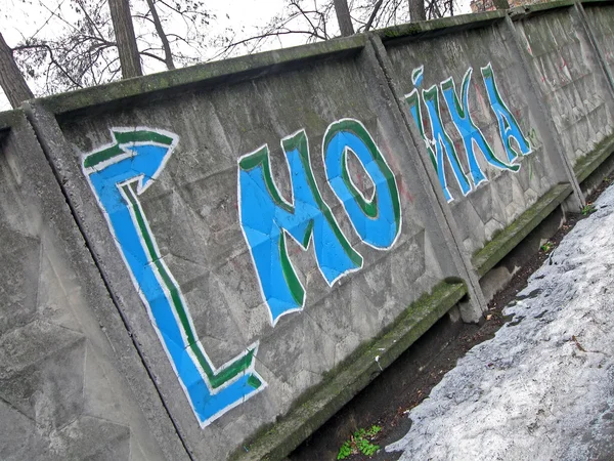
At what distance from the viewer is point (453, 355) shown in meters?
4.46

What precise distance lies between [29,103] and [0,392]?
118 cm

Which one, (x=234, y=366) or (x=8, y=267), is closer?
(x=8, y=267)

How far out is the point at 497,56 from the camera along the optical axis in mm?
6441

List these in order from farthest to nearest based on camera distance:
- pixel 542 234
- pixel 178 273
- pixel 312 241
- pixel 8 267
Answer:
pixel 542 234 → pixel 312 241 → pixel 178 273 → pixel 8 267

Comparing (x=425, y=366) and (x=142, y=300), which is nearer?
(x=142, y=300)

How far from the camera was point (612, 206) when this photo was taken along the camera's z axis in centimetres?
648

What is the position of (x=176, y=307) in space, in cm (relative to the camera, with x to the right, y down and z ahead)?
(-61, 36, 299)

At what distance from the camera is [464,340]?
4672mm

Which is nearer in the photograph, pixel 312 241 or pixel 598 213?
pixel 312 241

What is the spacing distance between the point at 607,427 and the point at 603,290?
160 cm

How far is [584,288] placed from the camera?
4473 millimetres

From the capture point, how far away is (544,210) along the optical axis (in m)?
6.04

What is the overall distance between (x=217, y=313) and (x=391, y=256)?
1.56 metres

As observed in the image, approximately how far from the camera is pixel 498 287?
529 cm

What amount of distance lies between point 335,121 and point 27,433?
2.65m

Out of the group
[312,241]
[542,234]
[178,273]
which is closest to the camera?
[178,273]

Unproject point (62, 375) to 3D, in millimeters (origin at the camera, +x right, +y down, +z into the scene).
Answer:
(-997, 592, 2605)

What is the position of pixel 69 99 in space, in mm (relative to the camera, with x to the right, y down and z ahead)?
(-1049, -575, 2811)

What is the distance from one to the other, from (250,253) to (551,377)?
5.81ft

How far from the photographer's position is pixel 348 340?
12.6 feet

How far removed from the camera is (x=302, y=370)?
138 inches

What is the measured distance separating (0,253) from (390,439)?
7.56 feet
